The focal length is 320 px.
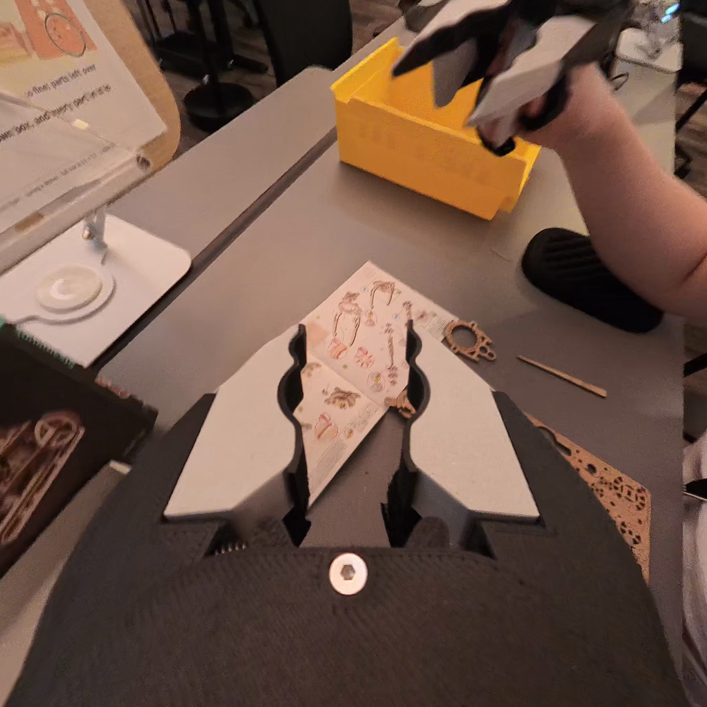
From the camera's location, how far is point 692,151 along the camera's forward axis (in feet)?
6.495

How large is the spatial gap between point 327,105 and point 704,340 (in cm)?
172.9

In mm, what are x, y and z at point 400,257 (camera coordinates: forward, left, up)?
(432, -63, 132)

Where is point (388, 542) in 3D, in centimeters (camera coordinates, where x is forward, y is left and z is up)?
(27.5, -3.0, -16.4)

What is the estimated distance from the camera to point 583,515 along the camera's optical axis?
0.061 metres

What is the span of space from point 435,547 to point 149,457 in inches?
2.60

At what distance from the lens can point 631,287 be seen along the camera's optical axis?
0.392 meters

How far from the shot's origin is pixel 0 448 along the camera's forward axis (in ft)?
0.683

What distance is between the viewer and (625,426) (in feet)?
1.119

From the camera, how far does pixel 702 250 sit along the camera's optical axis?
0.327 metres

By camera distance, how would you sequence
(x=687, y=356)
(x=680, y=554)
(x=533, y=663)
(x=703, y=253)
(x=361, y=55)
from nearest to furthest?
(x=533, y=663)
(x=680, y=554)
(x=703, y=253)
(x=361, y=55)
(x=687, y=356)

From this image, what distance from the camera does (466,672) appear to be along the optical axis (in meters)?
0.041

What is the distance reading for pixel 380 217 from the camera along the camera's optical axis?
467mm

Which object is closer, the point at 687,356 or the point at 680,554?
the point at 680,554

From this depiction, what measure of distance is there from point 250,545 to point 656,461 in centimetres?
43.0

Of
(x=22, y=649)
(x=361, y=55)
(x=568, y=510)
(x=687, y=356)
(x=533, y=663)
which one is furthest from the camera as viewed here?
(x=687, y=356)

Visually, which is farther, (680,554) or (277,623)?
(680,554)

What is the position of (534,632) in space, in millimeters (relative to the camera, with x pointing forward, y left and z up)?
(44, -25, -39)

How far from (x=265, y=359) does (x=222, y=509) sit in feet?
0.177

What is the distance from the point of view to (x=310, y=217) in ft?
1.499

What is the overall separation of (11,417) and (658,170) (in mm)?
583

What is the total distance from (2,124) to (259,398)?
291mm

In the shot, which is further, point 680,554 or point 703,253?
point 703,253
